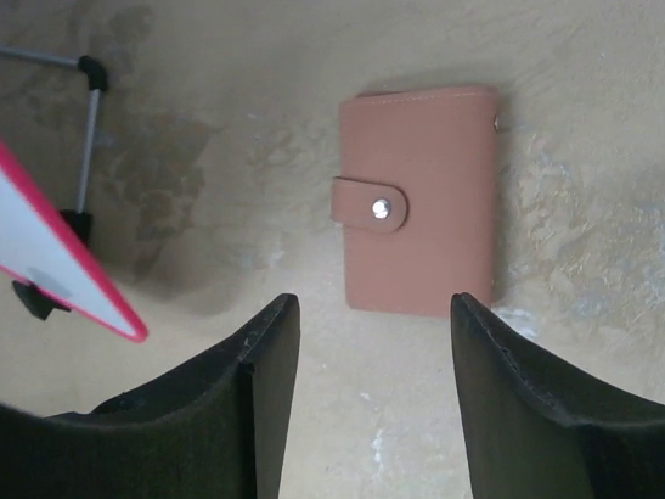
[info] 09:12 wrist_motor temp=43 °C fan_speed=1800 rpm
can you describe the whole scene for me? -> a brownish-pink wallet-like case with a snap strap is lying on a worn, patchy concrete-looking surface. two dark gripper fingers reach in from the bottom of the view. on the left there's part of a white panel with a pink edge, along with a thin metal rod with black fittings.
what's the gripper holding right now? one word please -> nothing
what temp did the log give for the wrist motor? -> the log gave the wrist motor temp as 43 °c.
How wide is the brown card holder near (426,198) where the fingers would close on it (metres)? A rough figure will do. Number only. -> 0.08
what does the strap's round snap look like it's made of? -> it looks like shiny silver metal.
